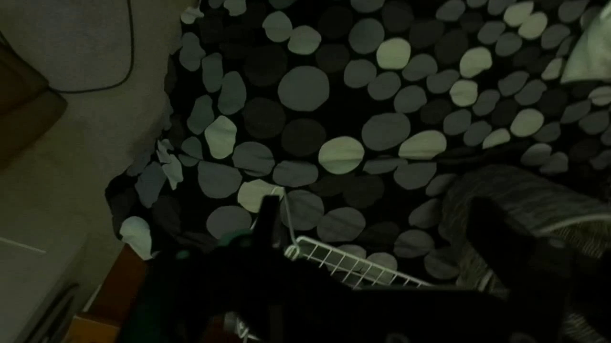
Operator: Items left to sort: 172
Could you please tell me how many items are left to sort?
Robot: 172 items
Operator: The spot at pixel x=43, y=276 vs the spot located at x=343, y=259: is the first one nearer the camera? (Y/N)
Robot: N
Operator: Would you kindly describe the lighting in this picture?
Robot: The picture is very dim, with much of the lower part lost in deep shadow.
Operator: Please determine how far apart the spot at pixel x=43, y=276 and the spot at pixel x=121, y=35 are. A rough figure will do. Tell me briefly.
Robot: Somewhere around 3 ft.
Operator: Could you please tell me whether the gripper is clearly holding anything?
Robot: The dark shapes at the bottom are too shadowed to show clearly whether anything is being held.
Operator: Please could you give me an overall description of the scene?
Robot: A dark fabric covered in rounded grey and pale spots spreads across much of the view, with a light floor and a thin dark cable at the upper left. Below the fabric are a white wire-grid item and shadowy dark shapes, and a rounded, textured grey object sits at the right.
